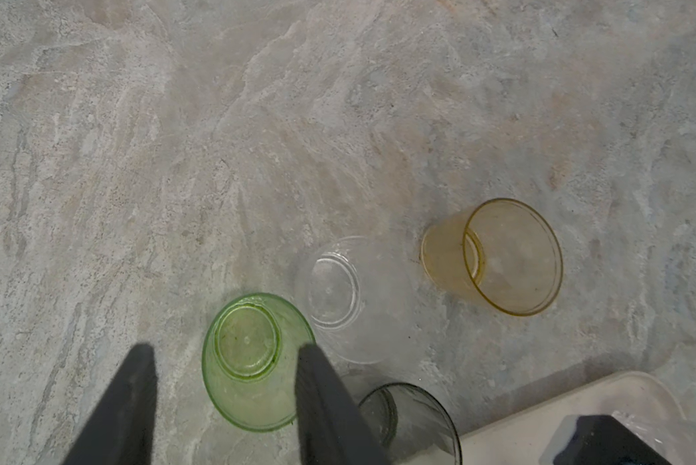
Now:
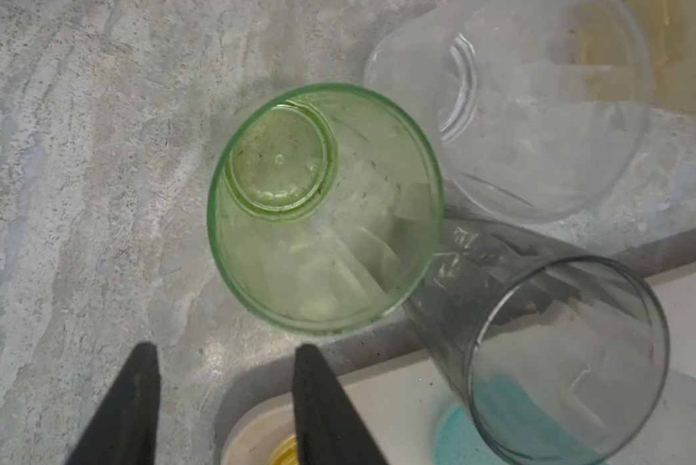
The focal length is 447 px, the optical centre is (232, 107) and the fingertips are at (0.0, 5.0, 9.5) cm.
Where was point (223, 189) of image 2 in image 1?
[213, 361]
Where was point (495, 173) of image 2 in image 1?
[377, 342]
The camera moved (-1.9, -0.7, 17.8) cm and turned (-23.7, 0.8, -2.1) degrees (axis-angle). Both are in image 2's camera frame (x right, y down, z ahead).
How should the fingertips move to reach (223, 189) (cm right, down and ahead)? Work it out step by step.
Match in image 1: (213, 361)
Lens distortion: small, but non-square pixels can throw off triangulation
Estimated depth ~ 14.4 cm
Right of the camera = (x - centre x) * depth / focal length = (223 - 232) * 14.4 / 447 = -0.3 cm
Down from the camera = (y - centre y) * depth / focal length = (189 - 107) * 14.4 / 447 = 2.6 cm
From the fingertips = (right, down, depth) - fingertips = (-0.3, 2.6, 14.4) - (0.0, 5.0, 9.5) = (-0.3, -2.4, 4.9) cm
Is that point where the fingertips would close? no
